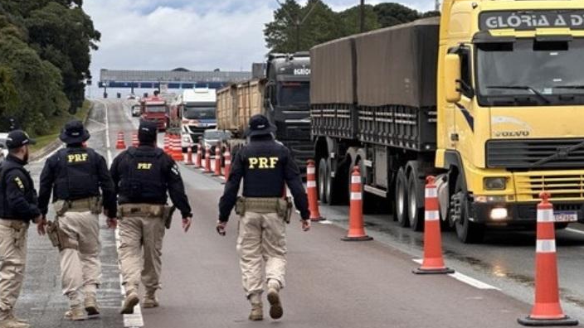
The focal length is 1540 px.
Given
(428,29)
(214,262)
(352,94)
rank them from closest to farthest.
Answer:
(214,262) < (428,29) < (352,94)

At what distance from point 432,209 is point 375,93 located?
914 centimetres

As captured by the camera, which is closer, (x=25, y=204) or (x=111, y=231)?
(x=25, y=204)

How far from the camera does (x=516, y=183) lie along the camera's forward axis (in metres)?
20.4

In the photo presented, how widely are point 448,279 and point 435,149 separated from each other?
647cm

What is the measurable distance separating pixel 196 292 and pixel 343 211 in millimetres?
14719

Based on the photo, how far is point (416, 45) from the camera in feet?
76.4

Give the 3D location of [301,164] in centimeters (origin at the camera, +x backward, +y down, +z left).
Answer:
(-4257, 1, -26)

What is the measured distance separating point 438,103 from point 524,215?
296 cm

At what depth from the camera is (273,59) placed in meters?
43.2

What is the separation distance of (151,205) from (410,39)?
10.5m

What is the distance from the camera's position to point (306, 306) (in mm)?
14231

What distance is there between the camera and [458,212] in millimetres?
21466

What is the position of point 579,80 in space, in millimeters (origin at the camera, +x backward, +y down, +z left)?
(-20611, -1122, -3871)

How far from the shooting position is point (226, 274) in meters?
17.5

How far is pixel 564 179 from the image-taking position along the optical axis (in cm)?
2045

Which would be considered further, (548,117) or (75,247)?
(548,117)

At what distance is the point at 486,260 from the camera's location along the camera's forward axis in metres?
18.9

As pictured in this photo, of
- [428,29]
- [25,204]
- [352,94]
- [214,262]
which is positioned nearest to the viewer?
[25,204]

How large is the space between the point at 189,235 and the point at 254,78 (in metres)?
29.1

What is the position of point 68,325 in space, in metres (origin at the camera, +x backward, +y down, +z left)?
(-12.92, 1.36, 1.87)

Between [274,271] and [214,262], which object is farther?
[214,262]

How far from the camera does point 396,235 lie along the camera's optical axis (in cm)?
2352
